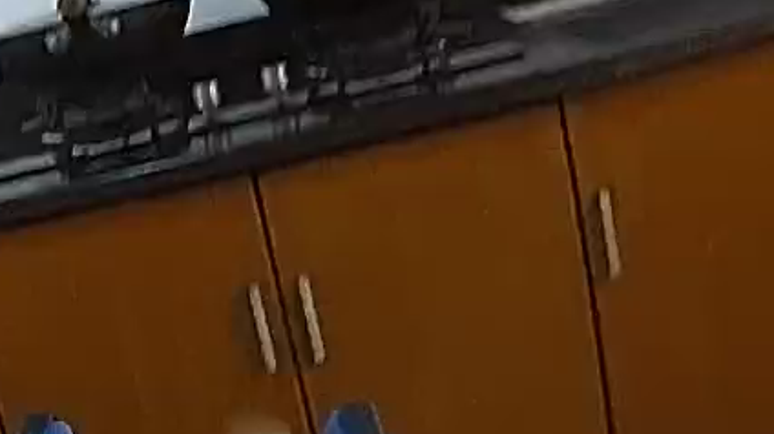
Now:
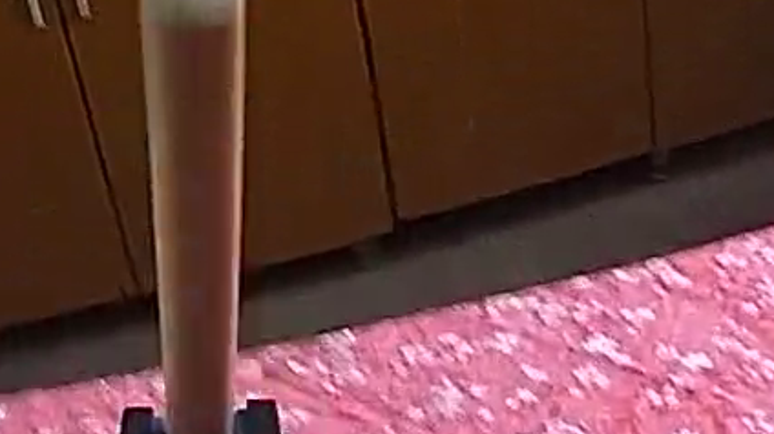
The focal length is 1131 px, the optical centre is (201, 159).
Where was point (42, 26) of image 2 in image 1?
[276, 371]
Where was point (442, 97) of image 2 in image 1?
[678, 432]
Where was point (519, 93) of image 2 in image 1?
[753, 424]
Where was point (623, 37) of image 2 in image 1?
out of view
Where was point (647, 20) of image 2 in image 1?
out of view
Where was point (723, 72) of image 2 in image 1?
out of view
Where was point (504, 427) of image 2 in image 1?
out of view
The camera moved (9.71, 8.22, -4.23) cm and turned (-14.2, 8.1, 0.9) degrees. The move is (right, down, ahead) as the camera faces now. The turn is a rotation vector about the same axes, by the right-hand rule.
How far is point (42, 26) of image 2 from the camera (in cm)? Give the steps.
Match in image 1: (276, 371)
Lens distortion: small
Corrected for the turn = (276, 371) rotated by (14.2, -8.1, -0.9) degrees = (116, 88)
Shift in x = 116 - 42 = 74 px
Pixels from centre = 116 - 201 = -85 px
Depth = (focal length · move right - pixels from centre · move ahead) / shift = (1131 · 9.71 - (-85) · (-4.23)) / 74 = (10982.01 - 359.55) / 74 = 10622.46 / 74 = 143.5 cm
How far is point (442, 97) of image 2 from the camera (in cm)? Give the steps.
Match in image 1: (678, 432)
Lens distortion: too large to triangulate
Depth by eye ≈ 152.4 cm
